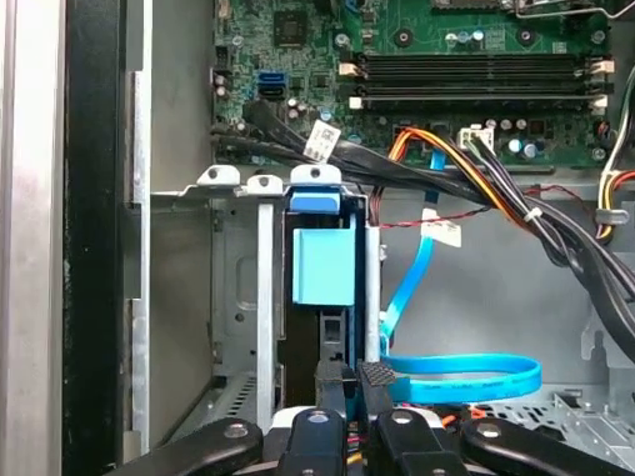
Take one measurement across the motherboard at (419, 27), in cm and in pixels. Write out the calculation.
Real size ~ 24.5 cm
Edge pixels: (217, 25), (608, 30)
Apparent size = sqrt((608 - 217)**2 + (30 - 25)**2) = 391 px
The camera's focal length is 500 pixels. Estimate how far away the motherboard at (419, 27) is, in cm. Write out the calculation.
Depth = focal length * real size / apparent size = 500 * 24.5 / 391 = 31.3 cm
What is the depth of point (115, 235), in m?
0.162
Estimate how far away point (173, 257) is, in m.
0.262
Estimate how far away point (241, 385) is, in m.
0.307
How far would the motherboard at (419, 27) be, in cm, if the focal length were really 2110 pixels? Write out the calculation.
Depth = focal length * real size / apparent size = 2110 * 24.5 / 391 = 132.2 cm
